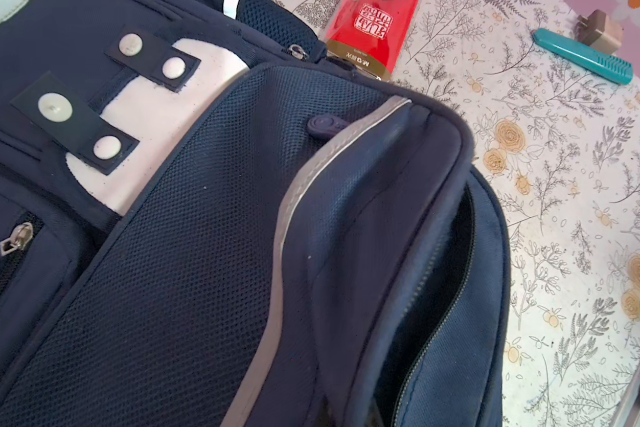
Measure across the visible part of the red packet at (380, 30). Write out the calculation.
Physical size ≈ 7.9 cm
Edges: (336, 12), (404, 41)
Size in pixels = √((404 - 336)² + (41 - 12)²) = 74 px
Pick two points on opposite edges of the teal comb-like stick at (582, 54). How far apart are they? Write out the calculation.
Physical size ≈ 14.0 cm
Edges: (533, 33), (632, 77)
Size in pixels = √((632 - 533)² + (77 - 33)²) = 108 px
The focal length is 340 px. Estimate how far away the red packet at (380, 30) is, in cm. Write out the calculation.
Depth = focal length · physical size / size in pixels = 340 · 7.9 / 74 = 36.3 cm
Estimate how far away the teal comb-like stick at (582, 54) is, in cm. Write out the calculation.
Depth = focal length · physical size / size in pixels = 340 · 14.0 / 108 = 44.1 cm
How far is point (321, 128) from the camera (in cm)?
18.6
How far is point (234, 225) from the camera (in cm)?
17.8
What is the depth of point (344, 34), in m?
0.36
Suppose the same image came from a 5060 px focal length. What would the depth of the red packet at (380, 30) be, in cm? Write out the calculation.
Depth = focal length · physical size / size in pixels = 5060 · 7.9 / 74 = 540.2 cm
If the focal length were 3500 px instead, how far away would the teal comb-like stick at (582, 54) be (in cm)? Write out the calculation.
Depth = focal length · physical size / size in pixels = 3500 · 14.0 / 108 = 453.7 cm
